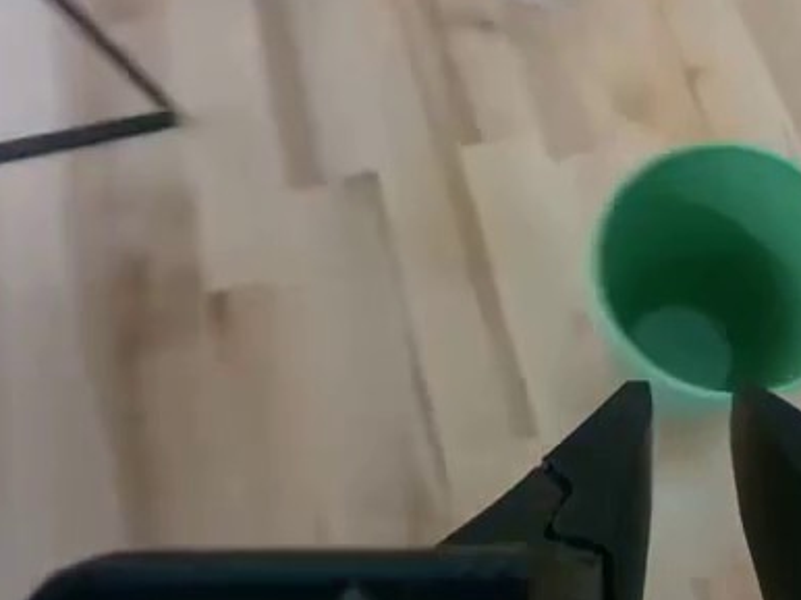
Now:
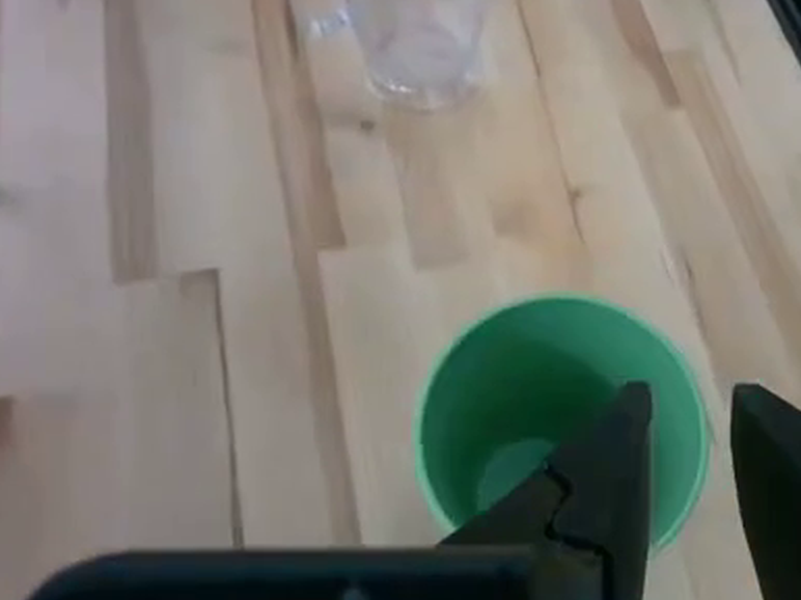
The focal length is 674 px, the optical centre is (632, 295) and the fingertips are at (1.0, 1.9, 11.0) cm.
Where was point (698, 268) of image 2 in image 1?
out of view
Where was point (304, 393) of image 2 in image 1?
[463, 276]
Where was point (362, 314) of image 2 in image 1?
[506, 203]
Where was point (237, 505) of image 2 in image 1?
[420, 378]
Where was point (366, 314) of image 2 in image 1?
[509, 202]
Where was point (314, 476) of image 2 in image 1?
[482, 352]
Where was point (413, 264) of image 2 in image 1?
[547, 153]
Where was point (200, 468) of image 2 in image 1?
[384, 348]
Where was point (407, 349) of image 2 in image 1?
[551, 232]
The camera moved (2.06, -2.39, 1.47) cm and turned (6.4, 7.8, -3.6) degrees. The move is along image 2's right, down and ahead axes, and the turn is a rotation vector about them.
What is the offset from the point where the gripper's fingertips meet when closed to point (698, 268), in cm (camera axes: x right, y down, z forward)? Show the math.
Match in image 1: out of view, so can't triangulate
Depth by eye ≈ 37.1 cm
Right of the camera = (x − centre x) × depth ÷ focal length = (698 − 632) × 37.1 ÷ 674 = 3.6 cm
Down from the camera = (y − centre y) × depth ÷ focal length = (268 − 295) × 37.1 ÷ 674 = -1.5 cm
From the fingertips = (right, down, depth) − fingertips = (3.6, -1.5, 37.1) − (1.0, 1.9, 11.0) = (2.6, -3.4, 26.1) cm
Between the fingers? no
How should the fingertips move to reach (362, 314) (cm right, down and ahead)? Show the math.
Match in image 1: (506, 203)
Lens distortion: small
Corrected for the turn = (506, 203) rotated by (-6.4, -7.8, 3.6) degrees = (414, 266)
Parallax in x = 414 − 362 = 52 px
Pixels from centre = 414 − 632 = -218 px
Depth = (focal length × move right − pixels from centre × move ahead) ÷ parallax = (674 × 2.06 − (-218) × 1.47) ÷ 52 = (1388.44 − (-320.46)) ÷ 52 = 1708.9 ÷ 52 = 32.9 cm
Right of the camera = (x − centre x) × depth ÷ focal length = (362 − 632) × 32.9 ÷ 674 = -13.2 cm
Down from the camera = (y − centre y) × depth ÷ focal length = (314 − 295) × 32.9 ÷ 674 = 0.9 cm
From the fingertips = (right, down, depth) − fingertips = (-13.2, 0.9, 32.9) − (1.0, 1.9, 11.0) = (-14.2, -1.0, 21.9) cm
Between the fingers? no
